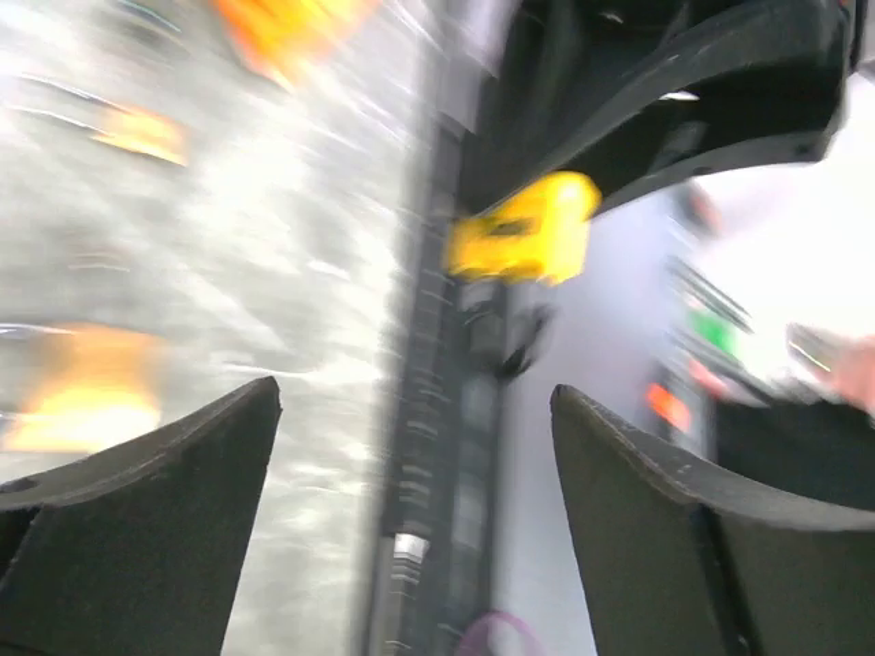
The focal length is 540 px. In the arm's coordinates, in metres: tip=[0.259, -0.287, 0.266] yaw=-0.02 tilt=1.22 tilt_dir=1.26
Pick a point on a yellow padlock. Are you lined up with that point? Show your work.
Yellow padlock: at (527, 230)
Going straight down, the gripper lands at: (181, 429)
Gap right in the picture ≈ 0.053 m
Gap up in the picture ≈ 0.066 m
Picture right, in the arm's axes = (cos(yaw), sin(yaw)) = (cos(-0.02), sin(-0.02)) = (1.000, -0.020)
Picture up, in the arm's axes = (-sin(yaw), cos(yaw)) = (0.020, 1.000)
Move = gap right × picture right + gap up × picture up = 0.053 × (1.000, -0.020) + 0.066 × (0.020, 1.000) = (0.054, 0.065) m
Goal = tip + move = (0.259, -0.287) + (0.054, 0.065) = (0.313, -0.222) m
Distance to move = √(0.054² + 0.065²) = 0.085 m
Lined up (within 0.02 m)? 0.085 ≥ 0.02, so no
